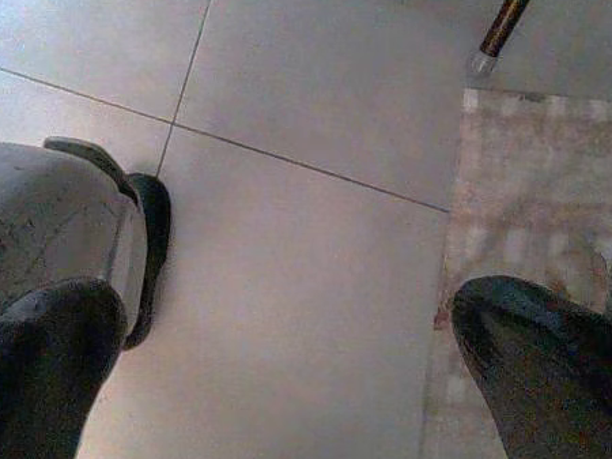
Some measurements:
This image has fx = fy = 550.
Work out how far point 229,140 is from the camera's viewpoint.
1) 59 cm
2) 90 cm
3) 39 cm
1
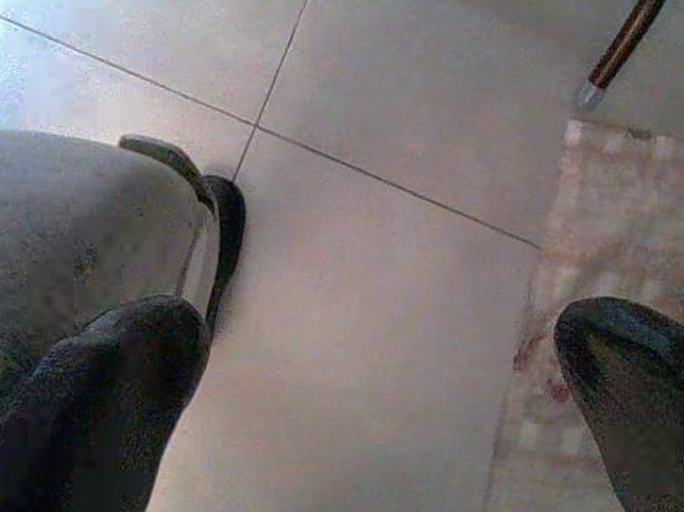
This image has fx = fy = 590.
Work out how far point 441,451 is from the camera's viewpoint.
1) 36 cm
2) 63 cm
2
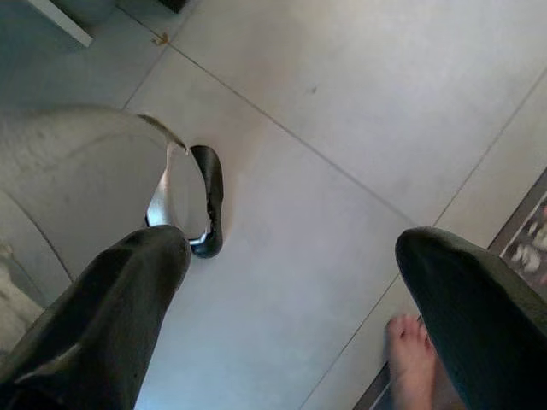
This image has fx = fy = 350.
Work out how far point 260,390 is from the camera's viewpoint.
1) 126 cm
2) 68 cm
2
